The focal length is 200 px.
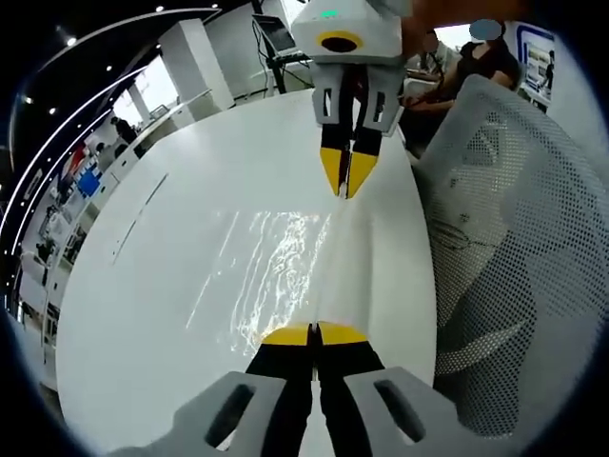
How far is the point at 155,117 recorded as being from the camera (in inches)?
111.02

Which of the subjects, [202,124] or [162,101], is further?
[162,101]

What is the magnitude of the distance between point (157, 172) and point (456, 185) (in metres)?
0.75

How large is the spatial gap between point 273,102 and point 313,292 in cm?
66.5

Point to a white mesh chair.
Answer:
(519, 238)

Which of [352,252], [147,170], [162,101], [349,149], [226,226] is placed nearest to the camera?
[349,149]

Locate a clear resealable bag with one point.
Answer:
(276, 271)

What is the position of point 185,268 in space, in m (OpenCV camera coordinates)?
(-0.171, 0.054, 0.234)

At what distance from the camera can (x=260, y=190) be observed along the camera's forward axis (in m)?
0.29

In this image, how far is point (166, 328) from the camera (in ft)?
0.60

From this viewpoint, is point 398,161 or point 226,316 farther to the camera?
point 398,161

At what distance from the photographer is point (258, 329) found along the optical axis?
171mm

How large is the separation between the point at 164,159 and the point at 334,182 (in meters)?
0.70

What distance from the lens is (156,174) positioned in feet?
1.61

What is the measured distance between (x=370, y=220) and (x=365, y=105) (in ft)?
0.41

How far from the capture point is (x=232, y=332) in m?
0.17

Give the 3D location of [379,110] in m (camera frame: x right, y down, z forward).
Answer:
(0.058, -0.100, 0.141)

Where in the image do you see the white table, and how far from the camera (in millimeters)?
(143, 286), 232 millimeters

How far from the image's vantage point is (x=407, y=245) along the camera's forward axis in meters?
0.19

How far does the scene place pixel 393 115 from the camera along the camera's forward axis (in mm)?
136
